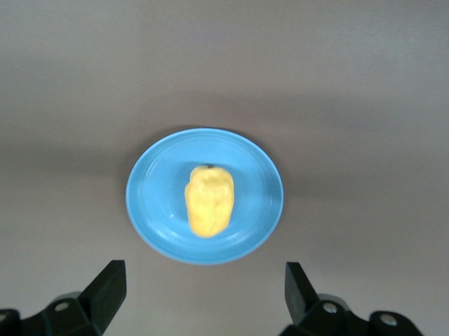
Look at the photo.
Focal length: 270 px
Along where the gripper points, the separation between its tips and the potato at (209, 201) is 14 centimetres.
